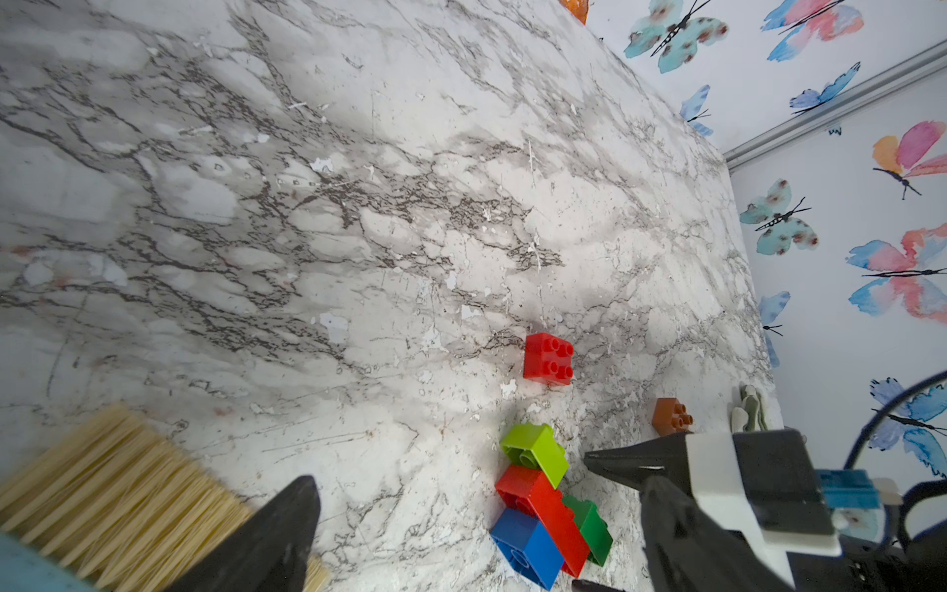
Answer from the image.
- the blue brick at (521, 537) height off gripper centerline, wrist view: 114 mm down
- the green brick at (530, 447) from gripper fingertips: 116 mm
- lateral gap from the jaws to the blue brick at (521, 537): 25 mm to the right
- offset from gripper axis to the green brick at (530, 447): 32 mm to the right, 77 mm down
